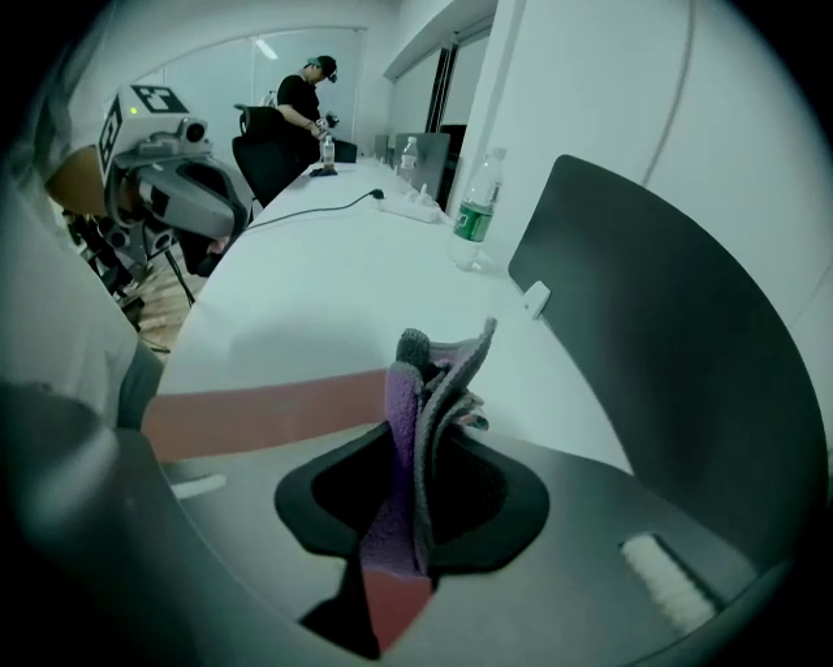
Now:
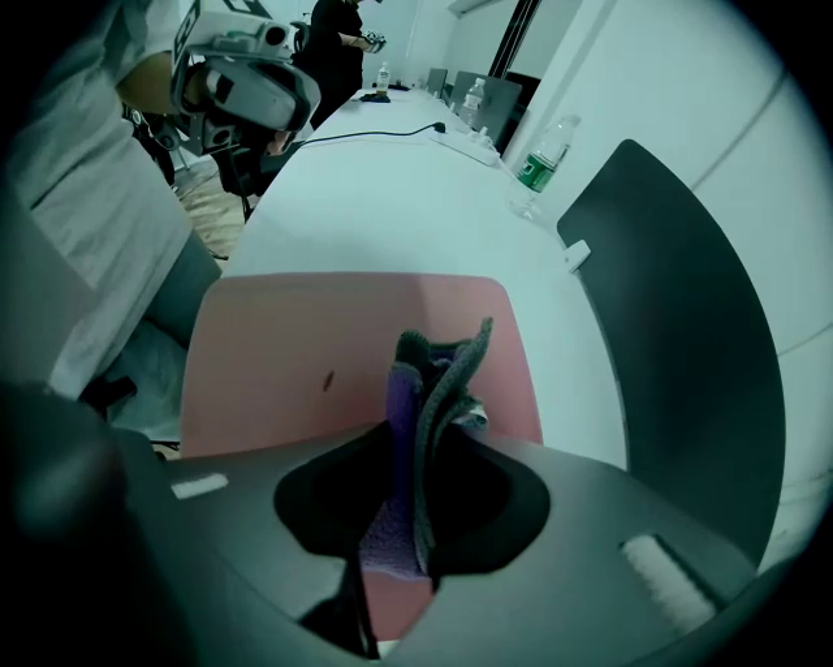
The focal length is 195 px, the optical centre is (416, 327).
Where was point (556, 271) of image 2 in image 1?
[518, 321]
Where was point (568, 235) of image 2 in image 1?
[522, 278]
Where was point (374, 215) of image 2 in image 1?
[305, 308]
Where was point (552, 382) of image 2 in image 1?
hidden
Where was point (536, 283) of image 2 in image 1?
[495, 345]
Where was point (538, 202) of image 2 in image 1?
[484, 250]
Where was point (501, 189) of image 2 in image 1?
[443, 246]
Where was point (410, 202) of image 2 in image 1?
[345, 284]
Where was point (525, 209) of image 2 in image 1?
[471, 261]
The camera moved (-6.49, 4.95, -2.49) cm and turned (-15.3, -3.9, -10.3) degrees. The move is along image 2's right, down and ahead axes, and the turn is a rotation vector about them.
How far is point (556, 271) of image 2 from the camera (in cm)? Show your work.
In image 1: (518, 321)
Lens distortion: too large to triangulate
Depth by eye ≈ 31.7 cm
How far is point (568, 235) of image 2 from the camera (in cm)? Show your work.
In image 1: (522, 278)
Lens distortion: too large to triangulate
Depth by eye ≈ 32.3 cm
